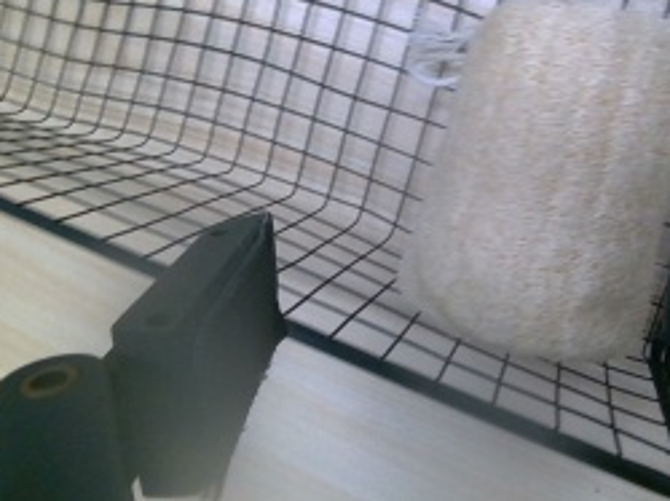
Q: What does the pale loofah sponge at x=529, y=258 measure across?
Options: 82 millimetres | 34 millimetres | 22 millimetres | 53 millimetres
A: 53 millimetres
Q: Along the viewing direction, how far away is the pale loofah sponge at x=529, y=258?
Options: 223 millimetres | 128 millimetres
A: 128 millimetres
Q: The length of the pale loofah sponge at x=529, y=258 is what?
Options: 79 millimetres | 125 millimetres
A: 79 millimetres
